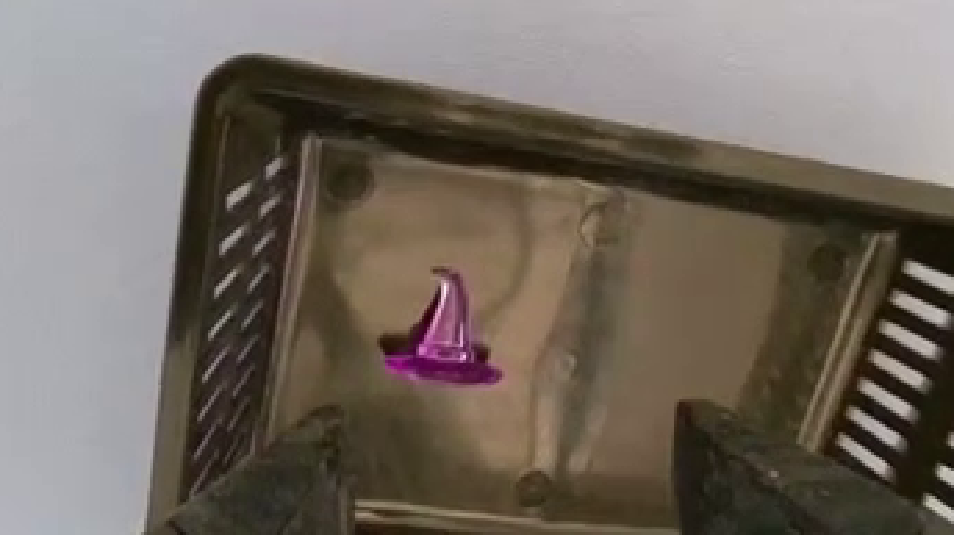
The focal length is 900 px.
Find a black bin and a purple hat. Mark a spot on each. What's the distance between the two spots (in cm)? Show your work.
Black bin: pixel (653, 395), depth ≈ 19.3 cm
Purple hat: pixel (445, 331), depth ≈ 18.0 cm
Difference in the image plane ≈ 4.7 cm
Depth difference = 19.3 - 18.0 = 1.3 cm
Distance = √(difference in the image plane² + depth difference²) = √(4.7² + 1.3²) = 4.9 cm
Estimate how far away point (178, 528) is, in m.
0.07
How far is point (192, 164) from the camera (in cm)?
11.6
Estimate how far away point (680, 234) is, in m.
0.18
